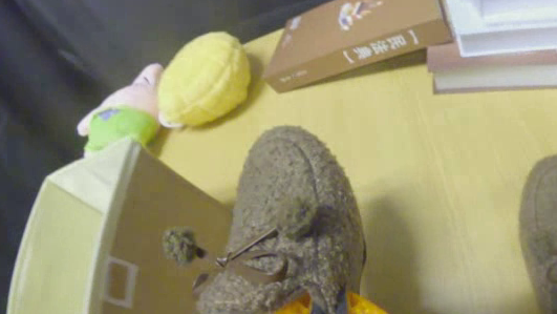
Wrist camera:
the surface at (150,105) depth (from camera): 0.584 m
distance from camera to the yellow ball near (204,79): 0.480 m
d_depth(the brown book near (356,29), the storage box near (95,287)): 0.215 m
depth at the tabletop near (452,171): 0.304 m
